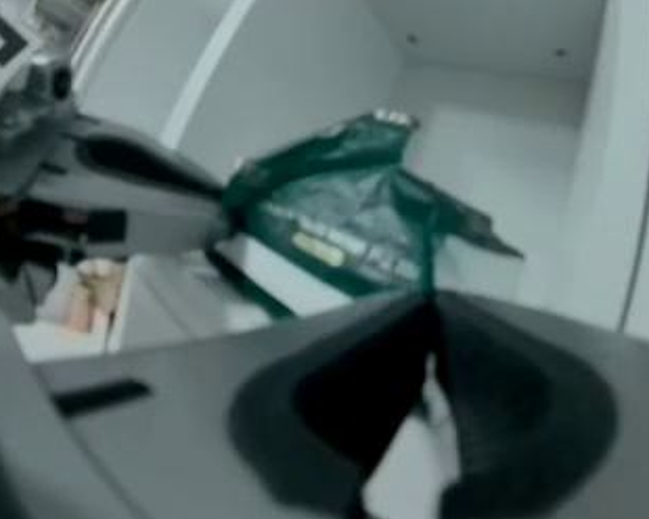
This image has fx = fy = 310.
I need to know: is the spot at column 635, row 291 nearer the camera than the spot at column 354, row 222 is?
Yes
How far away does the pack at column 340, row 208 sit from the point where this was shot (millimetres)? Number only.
160
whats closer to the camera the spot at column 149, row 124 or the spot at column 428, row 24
spot at column 428, row 24
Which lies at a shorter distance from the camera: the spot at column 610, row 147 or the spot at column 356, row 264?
spot at column 610, row 147
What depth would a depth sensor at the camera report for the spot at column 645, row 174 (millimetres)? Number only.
68
